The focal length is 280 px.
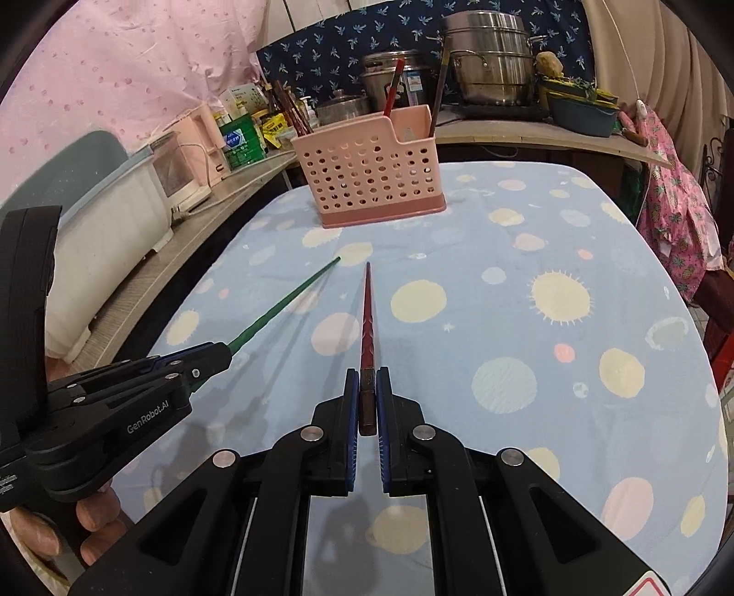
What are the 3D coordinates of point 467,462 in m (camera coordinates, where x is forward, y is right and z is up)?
(0.063, 0.026, -0.040)

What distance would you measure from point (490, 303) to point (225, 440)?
0.26 m

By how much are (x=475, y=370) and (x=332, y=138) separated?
31.0 cm

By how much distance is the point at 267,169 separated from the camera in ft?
1.92

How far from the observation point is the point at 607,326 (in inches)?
7.21

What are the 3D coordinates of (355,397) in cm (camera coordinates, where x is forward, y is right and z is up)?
(10.0, -0.5, -3.3)

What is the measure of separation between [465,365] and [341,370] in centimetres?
10.0

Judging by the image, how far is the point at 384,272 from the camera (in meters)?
0.30

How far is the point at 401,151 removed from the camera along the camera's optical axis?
316 millimetres

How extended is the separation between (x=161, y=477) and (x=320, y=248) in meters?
0.34

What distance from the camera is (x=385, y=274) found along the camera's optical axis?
0.30 meters

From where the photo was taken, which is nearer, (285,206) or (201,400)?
(201,400)

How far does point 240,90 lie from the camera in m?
0.86

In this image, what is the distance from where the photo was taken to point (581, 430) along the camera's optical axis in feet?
0.46

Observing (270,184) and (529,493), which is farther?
(270,184)

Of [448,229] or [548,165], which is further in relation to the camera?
[548,165]

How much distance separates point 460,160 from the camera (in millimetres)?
620

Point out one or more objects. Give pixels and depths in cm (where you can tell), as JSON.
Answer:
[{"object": "pink perforated utensil holder", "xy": [371, 174], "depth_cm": 34.3}, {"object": "green chopstick", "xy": [285, 302]}, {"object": "dark red chopstick", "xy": [367, 321]}]
